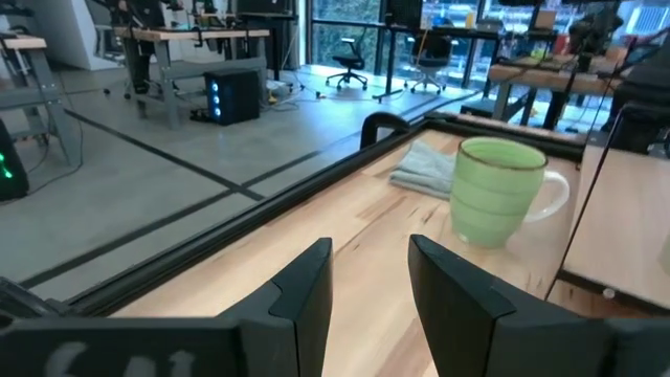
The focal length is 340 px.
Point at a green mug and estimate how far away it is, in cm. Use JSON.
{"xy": [497, 194], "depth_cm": 32.7}
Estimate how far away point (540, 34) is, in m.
2.825
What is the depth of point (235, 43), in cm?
368.5
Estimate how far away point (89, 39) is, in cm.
476.5
